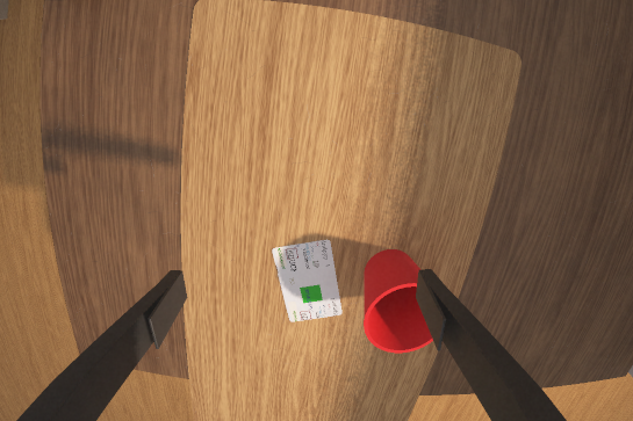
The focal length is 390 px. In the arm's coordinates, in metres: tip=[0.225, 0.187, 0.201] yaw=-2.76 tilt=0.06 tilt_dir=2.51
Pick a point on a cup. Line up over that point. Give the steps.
Cup: pixel (397, 309)
Where the gripper would land: (302, 178)
Error right in the image ≈ 0.086 m
Error up in the image ≈ -0.118 m
Image right, in the arm's axes = (cos(yaw), sin(yaw)) = (cos(-2.76), sin(-2.76)) = (-0.928, -0.372)
Image up, in the arm's axes = (-sin(yaw), cos(yaw)) = (0.372, -0.928)
Move = error right × image right + error up × image up = 0.086 × (-0.928, -0.372) + (-0.118) × (0.372, -0.928) = (-0.124, 0.078) m
New position = tip + move = (0.225, 0.187) + (-0.124, 0.078) = (0.101, 0.265) m
Distance to move = √((-0.124)² + 0.078²) = 0.146 m
Already lined up (within 0.02 m)? 0.146 ≥ 0.02, so no
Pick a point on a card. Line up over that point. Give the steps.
Card: pixel (308, 280)
Where the gripper would land: (302, 178)
Error right in the image ≈ 0.003 m
Error up in the image ≈ -0.099 m
Image right, in the arm's axes = (cos(yaw), sin(yaw)) = (cos(-2.76), sin(-2.76)) = (-0.928, -0.372)
Image up, in the arm's axes = (-sin(yaw), cos(yaw)) = (0.372, -0.928)
Move = error right × image right + error up × image up = 0.003 × (-0.928, -0.372) + (-0.099) × (0.372, -0.928) = (-0.040, 0.091) m
New position = tip + move = (0.225, 0.187) + (-0.040, 0.091) = (0.185, 0.278) m
Distance to move = √((-0.040)² + 0.091²) = 0.099 m
Already lined up (within 0.02 m)? 0.099 ≥ 0.02, so no
